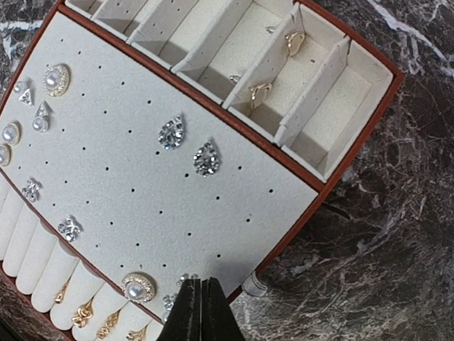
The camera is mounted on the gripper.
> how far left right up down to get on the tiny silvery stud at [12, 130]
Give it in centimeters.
9.6cm left, then 4.8cm up
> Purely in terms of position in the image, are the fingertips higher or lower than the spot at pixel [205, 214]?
lower
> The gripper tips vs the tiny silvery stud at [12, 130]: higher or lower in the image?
lower
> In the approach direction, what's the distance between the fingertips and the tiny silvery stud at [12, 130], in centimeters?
4.5cm
